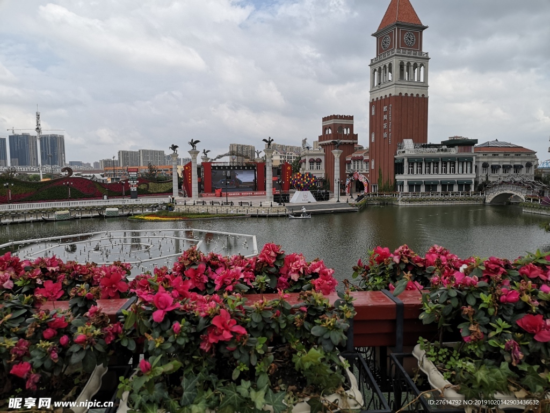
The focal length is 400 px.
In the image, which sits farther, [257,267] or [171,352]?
[257,267]

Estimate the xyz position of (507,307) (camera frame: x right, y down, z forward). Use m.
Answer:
(1.43, 0.62, 2.43)

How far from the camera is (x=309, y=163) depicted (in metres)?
60.3

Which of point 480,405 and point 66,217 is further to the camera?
point 66,217

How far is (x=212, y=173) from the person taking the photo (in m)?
49.2

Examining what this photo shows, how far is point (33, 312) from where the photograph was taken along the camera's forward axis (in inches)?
99.7

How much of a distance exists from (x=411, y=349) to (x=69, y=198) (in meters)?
46.2

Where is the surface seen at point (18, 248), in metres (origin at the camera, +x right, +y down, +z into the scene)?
(-11.85, 1.95, 18.30)

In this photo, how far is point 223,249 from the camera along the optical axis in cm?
1645

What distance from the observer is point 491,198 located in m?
43.3

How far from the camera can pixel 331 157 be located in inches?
2297

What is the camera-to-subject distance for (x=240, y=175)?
50.5 metres

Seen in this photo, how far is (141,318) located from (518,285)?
2342mm

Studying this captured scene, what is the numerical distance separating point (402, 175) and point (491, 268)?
152 ft

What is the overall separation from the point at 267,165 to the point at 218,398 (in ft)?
123

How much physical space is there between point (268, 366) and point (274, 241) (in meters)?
18.8

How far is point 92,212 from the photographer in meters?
36.3

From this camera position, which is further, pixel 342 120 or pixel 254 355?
pixel 342 120

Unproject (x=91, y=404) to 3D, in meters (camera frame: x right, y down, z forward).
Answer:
(-1.05, 1.13, 2.27)

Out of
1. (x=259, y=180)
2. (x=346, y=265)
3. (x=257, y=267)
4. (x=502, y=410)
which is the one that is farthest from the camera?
(x=259, y=180)

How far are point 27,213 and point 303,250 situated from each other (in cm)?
2679

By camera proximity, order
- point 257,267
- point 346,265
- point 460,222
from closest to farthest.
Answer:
point 257,267 < point 346,265 < point 460,222

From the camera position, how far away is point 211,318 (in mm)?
2305
